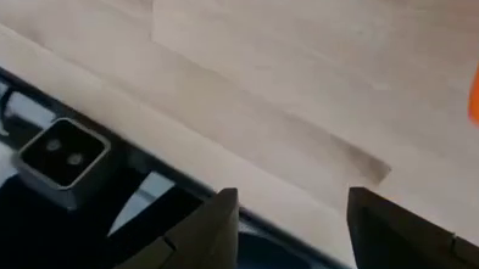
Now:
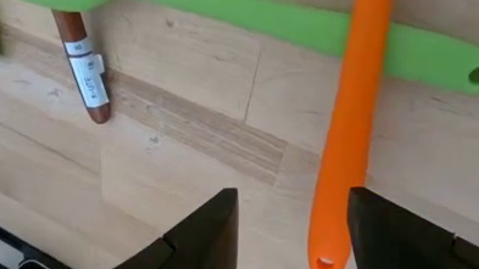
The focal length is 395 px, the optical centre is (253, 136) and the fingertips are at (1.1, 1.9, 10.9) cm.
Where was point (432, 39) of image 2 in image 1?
out of view
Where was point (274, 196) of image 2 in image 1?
[404, 22]
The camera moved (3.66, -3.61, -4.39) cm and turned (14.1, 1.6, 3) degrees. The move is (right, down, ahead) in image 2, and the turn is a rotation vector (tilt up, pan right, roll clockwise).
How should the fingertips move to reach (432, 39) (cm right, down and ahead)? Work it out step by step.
Same point in image 1: out of view, so can't triangulate
Depth by eye ≈ 12.1 cm
Right of the camera = (x - centre x) × depth / focal length = (432 - 253) × 12.1 / 395 = 5.5 cm
Down from the camera = (y - centre y) × depth / focal length = (39 - 136) × 12.1 / 395 = -3.0 cm
Offset = (right, down, depth) - fingertips = (5.5, -3.0, 12.1) - (1.1, 1.9, 10.9) = (4.4, -4.9, 1.2) cm
Would closing now pinch that exact spot? no
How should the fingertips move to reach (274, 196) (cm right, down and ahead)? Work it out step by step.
Same point in image 1: (404, 22)
Lens distortion: small
Without the rotation = (404, 22) rotated by (-14.1, -1.6, -3) degrees = (382, 116)
Shift in x = 382 - 274 = 108 px
Pixels from centre = 382 - 253 = 129 px
Depth = (focal length × move right - pixels from centre × move ahead) / shift = (395 × 3.66 - 129 × (-4.39)) / 108 = (1445.7 - (-566.31)) / 108 = 2012.01 / 108 = 18.6 cm
Right of the camera = (x - centre x) × depth / focal length = (274 - 253) × 18.6 / 395 = 1.0 cm
Down from the camera = (y - centre y) × depth / focal length = (196 - 136) × 18.6 / 395 = 2.8 cm
Offset = (right, down, depth) - fingertips = (1.0, 2.8, 18.6) - (1.1, 1.9, 10.9) = (-0.1, 0.9, 7.7) cm
Would closing now pinch that exact spot? no
